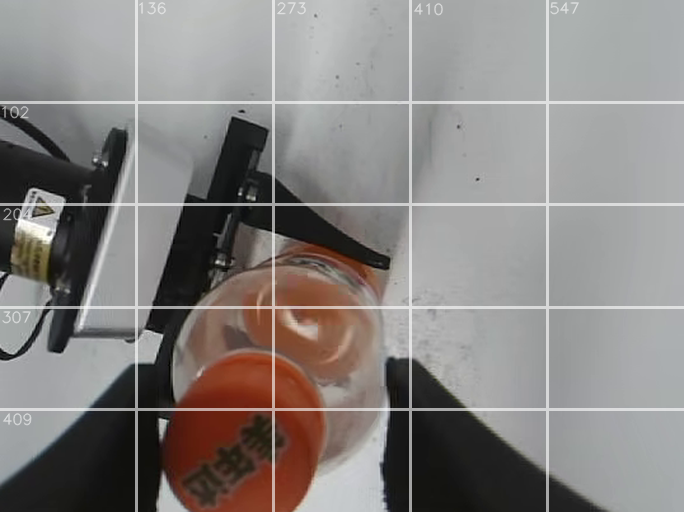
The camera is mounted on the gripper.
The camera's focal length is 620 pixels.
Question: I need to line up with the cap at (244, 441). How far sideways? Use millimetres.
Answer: 6 millimeters left

